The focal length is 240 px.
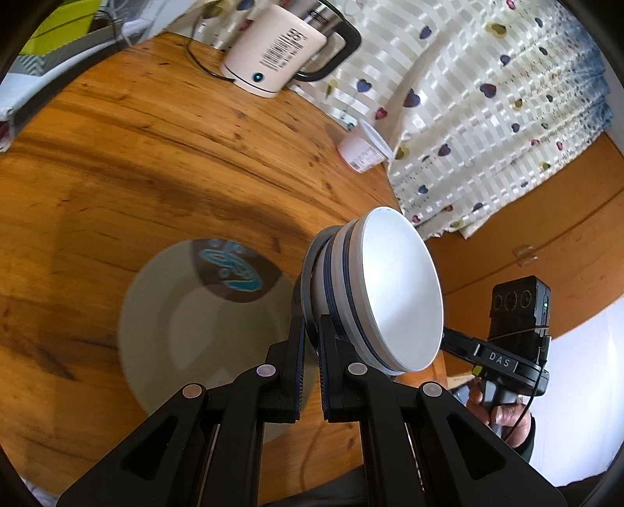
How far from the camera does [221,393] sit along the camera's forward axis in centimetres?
7.0

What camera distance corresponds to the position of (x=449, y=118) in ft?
1.901

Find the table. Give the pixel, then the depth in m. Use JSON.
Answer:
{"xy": [117, 156], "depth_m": 0.156}

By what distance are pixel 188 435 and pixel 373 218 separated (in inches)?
5.88

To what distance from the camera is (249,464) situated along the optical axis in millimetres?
40

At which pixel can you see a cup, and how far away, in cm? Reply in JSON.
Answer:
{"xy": [363, 150], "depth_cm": 46.3}

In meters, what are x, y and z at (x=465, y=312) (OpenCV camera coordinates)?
(0.734, 0.240, 0.940)

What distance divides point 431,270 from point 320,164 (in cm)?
30.4

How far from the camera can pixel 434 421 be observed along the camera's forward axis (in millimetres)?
50

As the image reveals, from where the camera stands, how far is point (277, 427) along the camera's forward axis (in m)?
0.137

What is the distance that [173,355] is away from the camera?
122mm

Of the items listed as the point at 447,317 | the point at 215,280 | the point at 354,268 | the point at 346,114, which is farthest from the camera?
the point at 447,317

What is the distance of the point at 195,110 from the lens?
0.249m

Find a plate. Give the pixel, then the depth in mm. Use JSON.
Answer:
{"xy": [176, 332], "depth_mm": 129}

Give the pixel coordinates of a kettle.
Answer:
(273,55)

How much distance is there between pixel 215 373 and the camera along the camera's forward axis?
138 mm

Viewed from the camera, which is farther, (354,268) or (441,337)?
(441,337)

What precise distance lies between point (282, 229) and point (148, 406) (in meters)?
0.222

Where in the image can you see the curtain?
[488,117]

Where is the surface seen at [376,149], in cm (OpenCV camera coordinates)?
(13.9, -23.5, 45.1)

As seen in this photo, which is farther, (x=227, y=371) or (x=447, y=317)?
(x=447, y=317)

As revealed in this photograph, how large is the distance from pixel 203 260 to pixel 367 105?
711 millimetres
